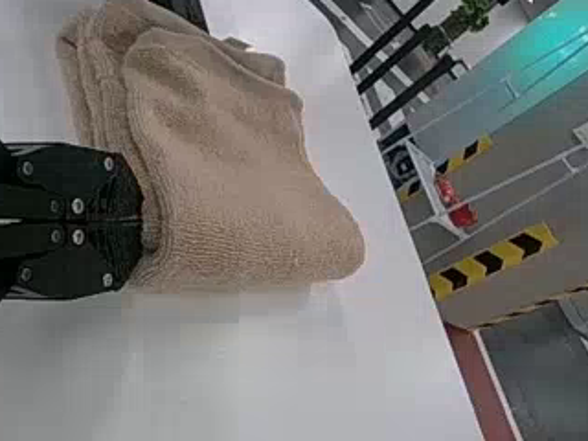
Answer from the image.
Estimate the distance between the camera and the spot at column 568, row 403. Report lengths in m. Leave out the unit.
3.62

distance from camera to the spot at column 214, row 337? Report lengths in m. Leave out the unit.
0.23

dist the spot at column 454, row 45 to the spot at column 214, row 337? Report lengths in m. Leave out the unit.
10.82

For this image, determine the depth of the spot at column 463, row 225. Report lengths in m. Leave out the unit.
1.98

